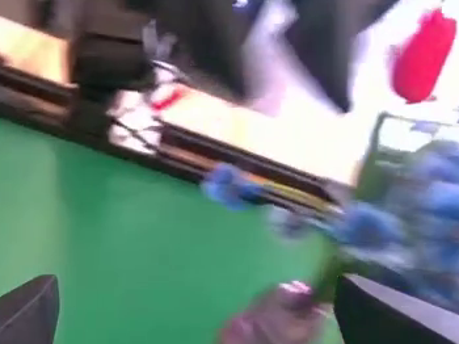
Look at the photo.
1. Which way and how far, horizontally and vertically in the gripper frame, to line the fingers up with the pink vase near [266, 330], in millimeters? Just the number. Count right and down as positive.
(76, 162)
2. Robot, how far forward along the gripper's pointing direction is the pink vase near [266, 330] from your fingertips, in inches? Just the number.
8.7
